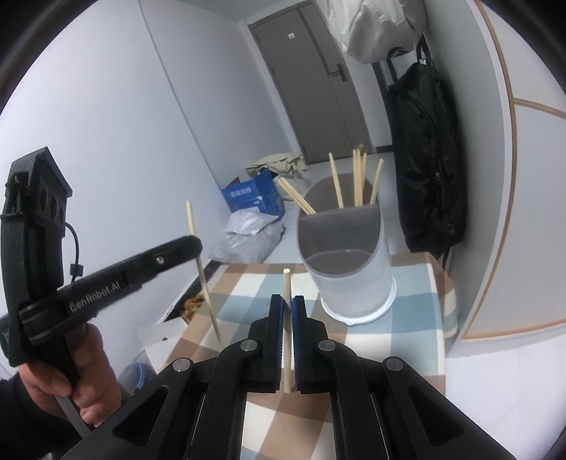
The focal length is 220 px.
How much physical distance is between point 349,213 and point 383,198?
1233 millimetres

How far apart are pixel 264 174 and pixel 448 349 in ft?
4.53

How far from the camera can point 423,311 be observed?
0.806 feet

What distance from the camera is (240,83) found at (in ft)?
5.26

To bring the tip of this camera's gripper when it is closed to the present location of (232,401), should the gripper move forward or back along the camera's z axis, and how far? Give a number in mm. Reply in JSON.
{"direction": "back", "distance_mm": 82}

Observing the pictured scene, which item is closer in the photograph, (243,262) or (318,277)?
(318,277)

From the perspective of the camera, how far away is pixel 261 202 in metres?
1.39

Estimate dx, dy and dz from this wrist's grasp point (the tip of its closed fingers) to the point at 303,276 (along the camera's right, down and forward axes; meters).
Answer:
(0.028, 0.024, 0.275)

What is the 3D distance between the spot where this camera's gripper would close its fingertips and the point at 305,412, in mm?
178

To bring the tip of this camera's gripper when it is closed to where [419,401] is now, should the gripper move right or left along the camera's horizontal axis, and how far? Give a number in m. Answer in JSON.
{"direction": "right", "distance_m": 0.039}

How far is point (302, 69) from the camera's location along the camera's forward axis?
179.9 cm

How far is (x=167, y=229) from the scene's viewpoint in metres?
1.06

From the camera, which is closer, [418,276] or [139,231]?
[418,276]

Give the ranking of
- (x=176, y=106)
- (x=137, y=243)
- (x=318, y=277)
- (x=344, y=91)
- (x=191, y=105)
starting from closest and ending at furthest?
(x=318, y=277), (x=137, y=243), (x=176, y=106), (x=191, y=105), (x=344, y=91)

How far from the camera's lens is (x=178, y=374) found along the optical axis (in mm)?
55

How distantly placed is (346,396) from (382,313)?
25.0cm

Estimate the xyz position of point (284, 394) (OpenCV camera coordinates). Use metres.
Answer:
(-0.004, 0.191, 0.229)

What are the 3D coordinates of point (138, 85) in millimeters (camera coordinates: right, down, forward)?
(-870, -930, 784)

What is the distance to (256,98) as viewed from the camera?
182.8cm

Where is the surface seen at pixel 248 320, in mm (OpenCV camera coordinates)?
(-69, 133, 361)

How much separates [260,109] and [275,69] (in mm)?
626

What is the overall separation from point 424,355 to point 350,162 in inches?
86.32

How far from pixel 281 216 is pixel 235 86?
129.3cm

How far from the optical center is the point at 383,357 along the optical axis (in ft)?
0.73

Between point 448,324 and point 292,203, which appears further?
point 292,203

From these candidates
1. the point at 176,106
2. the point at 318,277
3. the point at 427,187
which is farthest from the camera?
the point at 176,106

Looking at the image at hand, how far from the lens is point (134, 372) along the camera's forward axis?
2.228ft
